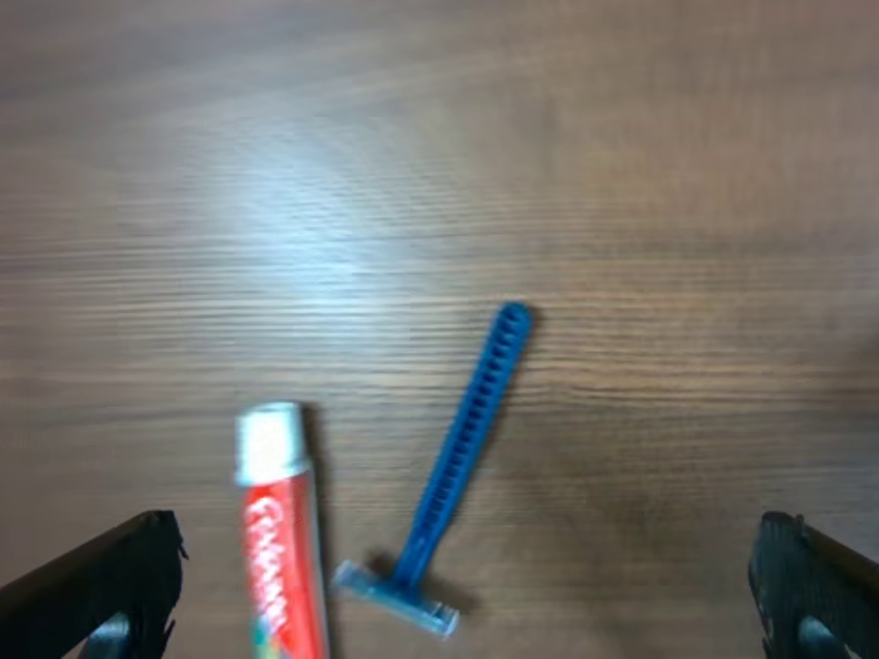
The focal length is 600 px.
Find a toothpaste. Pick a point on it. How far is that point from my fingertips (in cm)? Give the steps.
Where the fingertips would meet: pixel (463, 541), depth ~ 9.5 cm
Toothpaste: pixel (275, 476), depth ~ 20.6 cm
Ahead = object depth - fingertip depth = 20.6 - 9.5 = 11.1 cm
Right of the fingertips ~ -6.6 cm
Down from the fingertips ~ 1.7 cm
Distance = sqrt(ahead**2 + right**2 + down**2) = sqrt(11.1**2 + (-6.6)**2 + 1.7**2) = 13.0 cm
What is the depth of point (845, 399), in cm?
19.5
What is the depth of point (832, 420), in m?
0.196
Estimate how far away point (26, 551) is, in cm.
24.7
